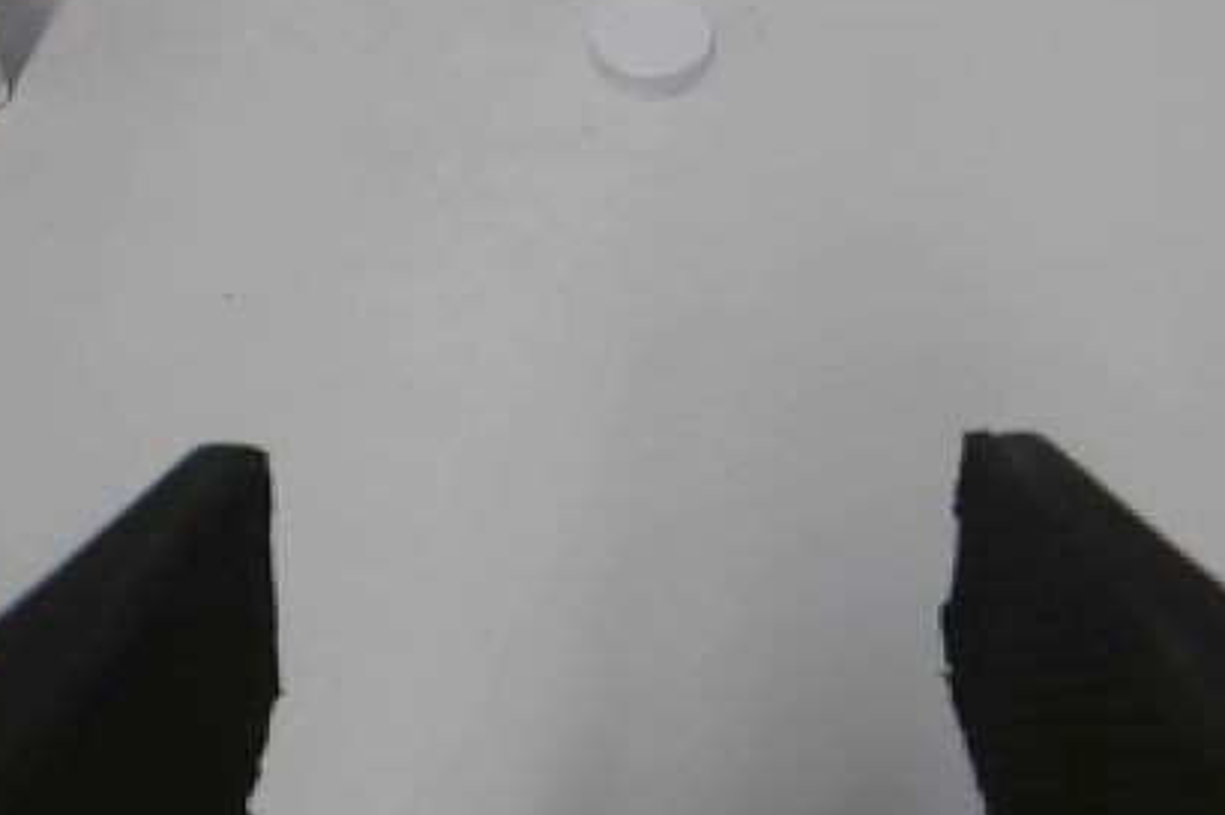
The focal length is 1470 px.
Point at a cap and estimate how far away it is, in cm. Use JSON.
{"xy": [651, 43], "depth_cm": 46.4}
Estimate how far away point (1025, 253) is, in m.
0.433
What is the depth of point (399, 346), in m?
0.406
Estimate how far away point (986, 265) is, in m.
0.430
